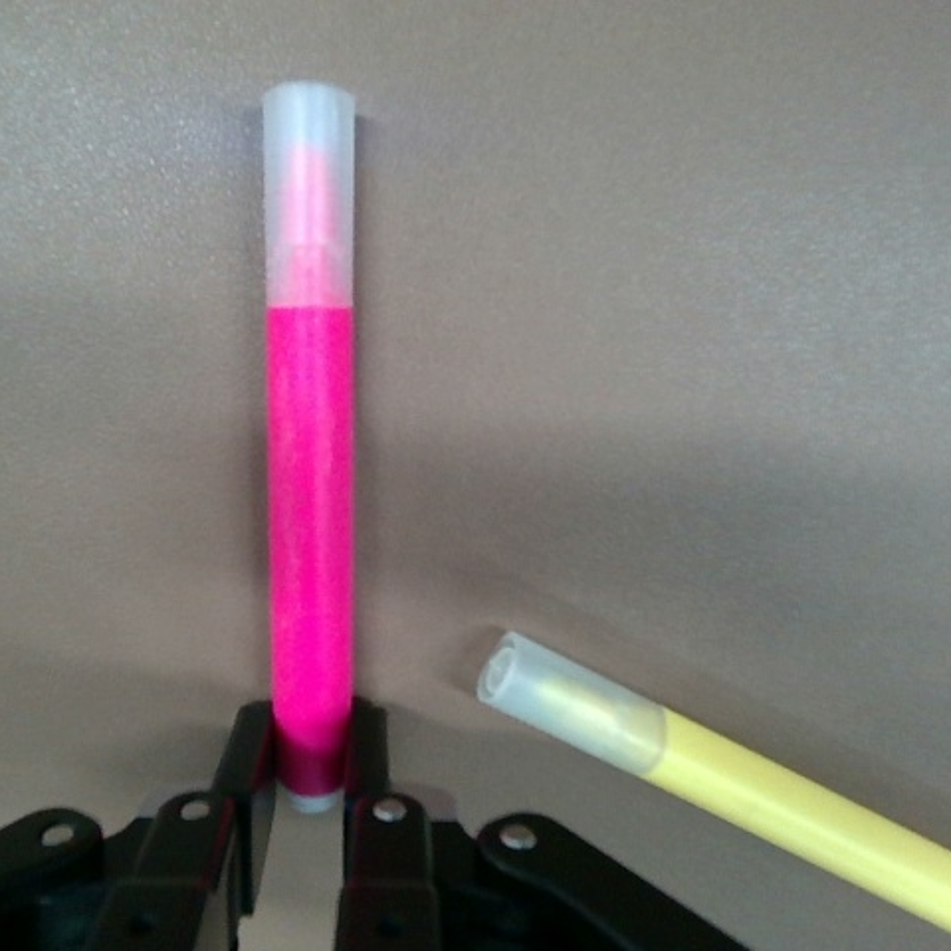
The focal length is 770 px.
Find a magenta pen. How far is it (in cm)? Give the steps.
Position in the image: (312, 454)
Opposite edges: (310, 84), (310, 811)
Size in pixels = 811 − 84 = 727 px
Physical size ≈ 12.9 cm
Distance = focal length × physical size / size in pixels = 770 × 12.9 / 727 = 13.7 cm
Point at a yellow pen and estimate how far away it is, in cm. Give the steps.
Position in the image: (741, 773)
Opposite edges: (732, 822), (765, 757)
Size in pixels = √((765 − 732)² + (822 − 757)²) = 73 px
Physical size ≈ 1.5 cm
Distance = focal length × physical size / size in pixels = 770 × 1.5 / 73 = 15.8 cm
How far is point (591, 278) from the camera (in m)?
0.141
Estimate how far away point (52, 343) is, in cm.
14.2
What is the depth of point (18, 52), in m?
0.132
